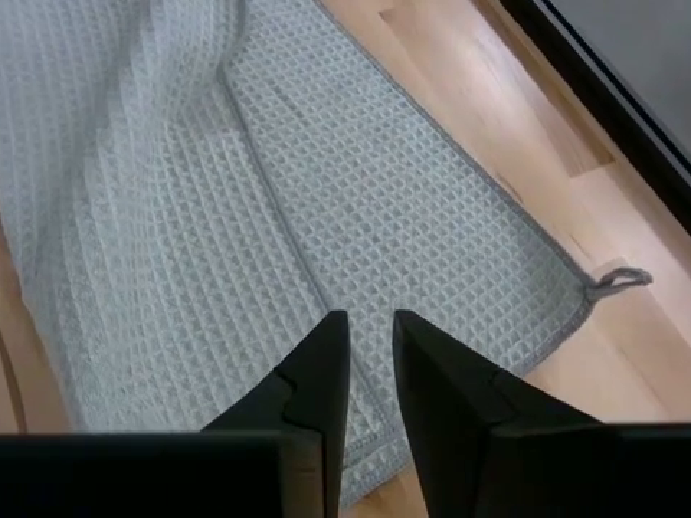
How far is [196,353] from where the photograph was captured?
20.8 centimetres

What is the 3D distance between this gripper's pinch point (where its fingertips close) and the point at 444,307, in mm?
136

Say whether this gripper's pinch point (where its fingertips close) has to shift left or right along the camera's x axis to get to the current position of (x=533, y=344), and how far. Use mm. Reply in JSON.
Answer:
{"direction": "right", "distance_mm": 86}

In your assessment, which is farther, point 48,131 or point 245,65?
point 245,65

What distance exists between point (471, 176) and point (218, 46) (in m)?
0.170

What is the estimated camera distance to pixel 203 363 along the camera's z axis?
206mm

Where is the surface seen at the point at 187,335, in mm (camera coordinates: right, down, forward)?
(-71, 35, 210)

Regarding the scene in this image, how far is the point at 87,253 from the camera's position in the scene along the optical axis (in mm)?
209

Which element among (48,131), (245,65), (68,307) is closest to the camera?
(68,307)

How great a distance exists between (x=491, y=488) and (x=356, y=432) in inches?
6.00

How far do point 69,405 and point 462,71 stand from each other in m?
0.291

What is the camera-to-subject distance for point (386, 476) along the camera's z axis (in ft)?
0.661

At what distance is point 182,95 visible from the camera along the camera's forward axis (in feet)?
0.855

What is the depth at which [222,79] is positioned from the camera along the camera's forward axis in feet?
0.895

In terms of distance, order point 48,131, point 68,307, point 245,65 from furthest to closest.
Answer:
point 245,65, point 48,131, point 68,307

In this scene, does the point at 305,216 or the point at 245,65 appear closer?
the point at 305,216

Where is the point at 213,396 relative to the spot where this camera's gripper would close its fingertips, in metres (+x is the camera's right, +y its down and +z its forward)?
(-0.065, 0.041, 0.092)

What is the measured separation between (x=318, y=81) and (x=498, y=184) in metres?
0.124

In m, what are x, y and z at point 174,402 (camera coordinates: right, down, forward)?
(-0.073, 0.061, 0.198)

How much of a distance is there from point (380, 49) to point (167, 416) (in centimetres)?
25.0

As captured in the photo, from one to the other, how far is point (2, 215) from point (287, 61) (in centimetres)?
17.6

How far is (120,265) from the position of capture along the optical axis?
0.214 meters

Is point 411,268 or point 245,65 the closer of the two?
point 411,268

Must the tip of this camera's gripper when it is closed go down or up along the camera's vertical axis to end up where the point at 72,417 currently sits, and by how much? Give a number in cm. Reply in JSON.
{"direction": "down", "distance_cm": 4.7}

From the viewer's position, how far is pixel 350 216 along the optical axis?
25.1cm

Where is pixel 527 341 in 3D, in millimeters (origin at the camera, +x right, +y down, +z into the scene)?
(92, 42, 239)

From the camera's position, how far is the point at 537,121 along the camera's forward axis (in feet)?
0.995
